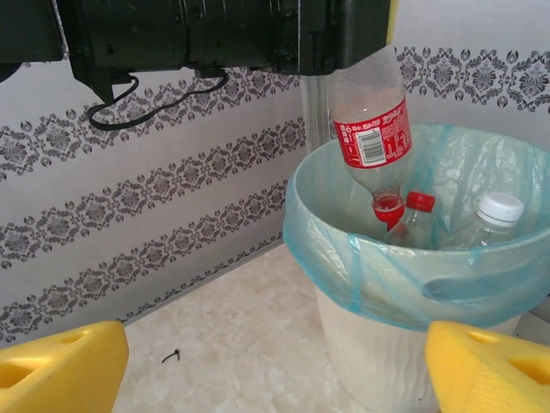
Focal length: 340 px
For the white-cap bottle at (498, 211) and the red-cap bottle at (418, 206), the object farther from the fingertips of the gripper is the red-cap bottle.
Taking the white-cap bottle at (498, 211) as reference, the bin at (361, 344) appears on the left side in the photo.
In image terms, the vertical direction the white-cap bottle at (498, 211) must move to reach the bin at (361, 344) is down.
